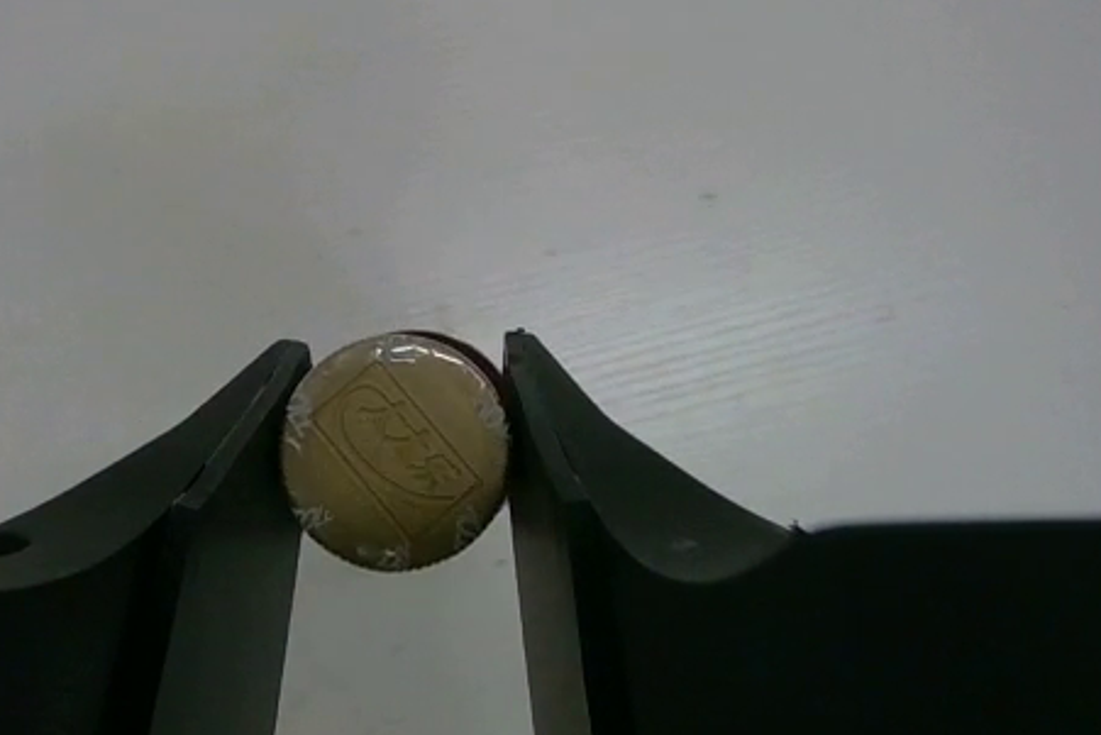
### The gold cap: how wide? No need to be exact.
~26 millimeters

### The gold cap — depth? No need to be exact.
~114 millimeters

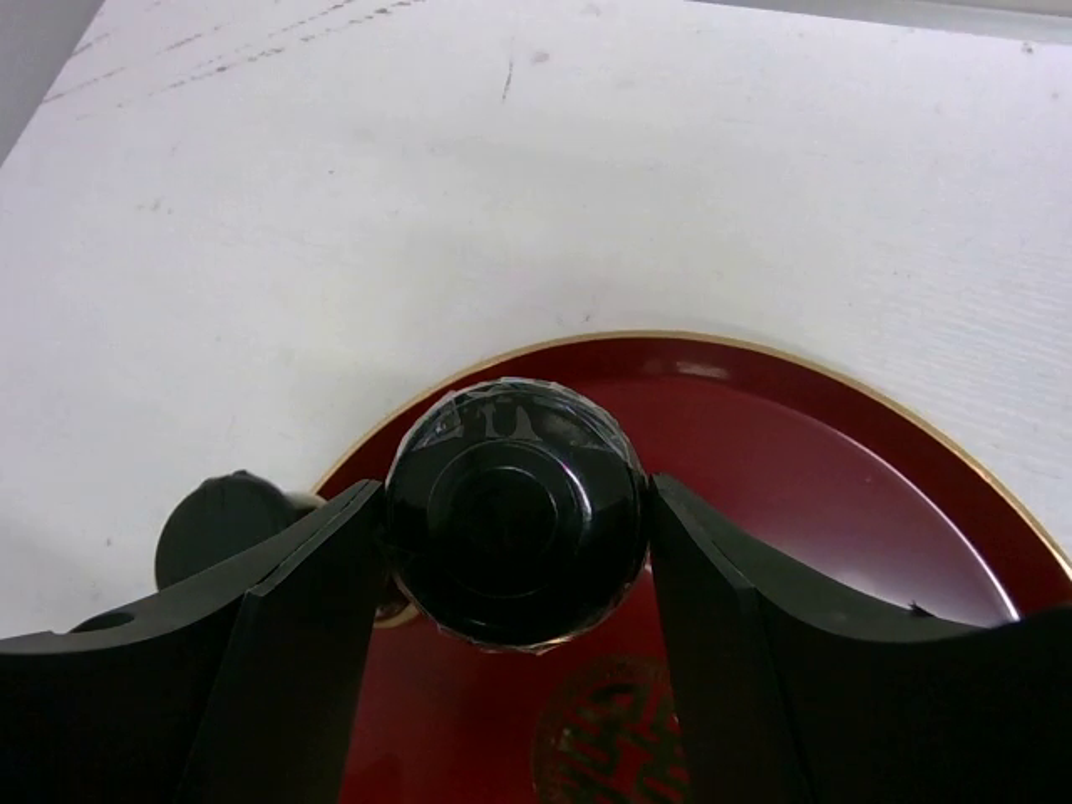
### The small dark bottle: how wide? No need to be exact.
~51 millimeters

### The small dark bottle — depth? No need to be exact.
~128 millimeters

